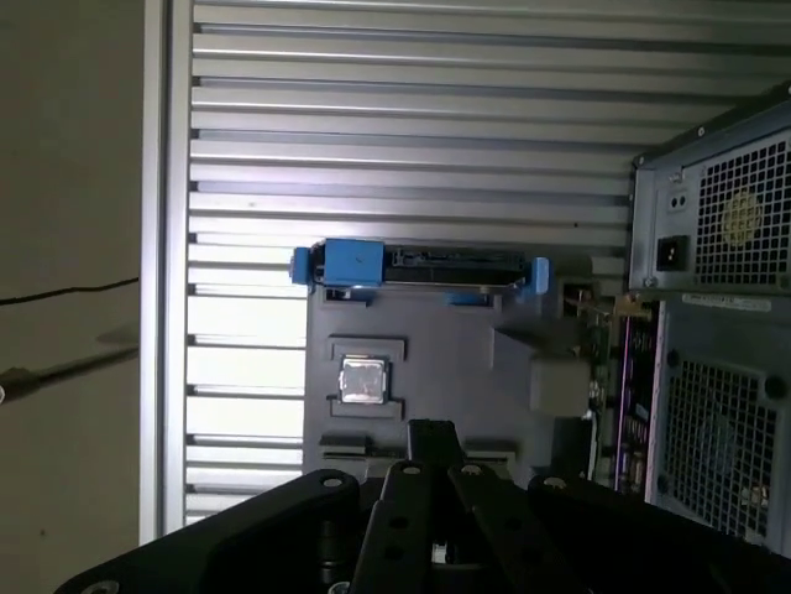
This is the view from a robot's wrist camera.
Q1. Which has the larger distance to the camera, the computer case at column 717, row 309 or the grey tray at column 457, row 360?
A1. The grey tray.

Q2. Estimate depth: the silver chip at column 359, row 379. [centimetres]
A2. Approx. 36.2 centimetres.

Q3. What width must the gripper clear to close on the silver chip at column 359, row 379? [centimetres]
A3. Approx. 3.7 centimetres.

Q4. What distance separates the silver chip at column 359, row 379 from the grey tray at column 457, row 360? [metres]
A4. Approx. 0.077 metres.

